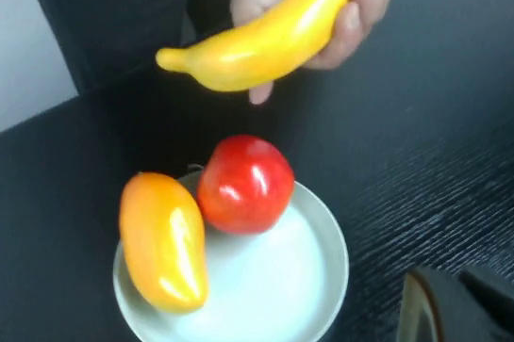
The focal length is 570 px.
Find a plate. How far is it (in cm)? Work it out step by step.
Pixel: (309, 308)
Endpoints: (130, 328), (347, 255)
Apparent size = √((347 - 130)² + (328 - 255)²) = 229 px
True size ≈ 17.5 cm
Depth = focal length × true size / apparent size = 570 × 17.5 / 229 = 43.6 cm
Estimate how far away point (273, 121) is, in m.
0.547
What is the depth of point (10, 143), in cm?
56.2
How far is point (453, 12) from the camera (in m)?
0.599
